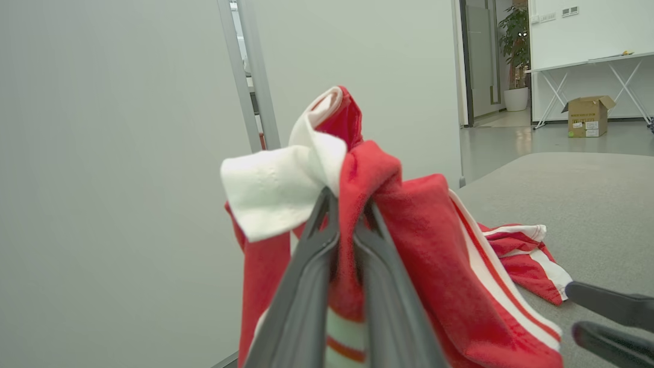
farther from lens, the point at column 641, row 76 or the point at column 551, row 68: the point at column 551, row 68
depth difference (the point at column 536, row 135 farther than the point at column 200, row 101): 2.47 metres
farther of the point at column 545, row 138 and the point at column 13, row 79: the point at column 545, row 138
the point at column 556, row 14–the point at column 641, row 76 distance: 1.04 metres
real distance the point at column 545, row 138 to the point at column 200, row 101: 3.42 metres
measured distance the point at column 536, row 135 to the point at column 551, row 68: 0.78 metres
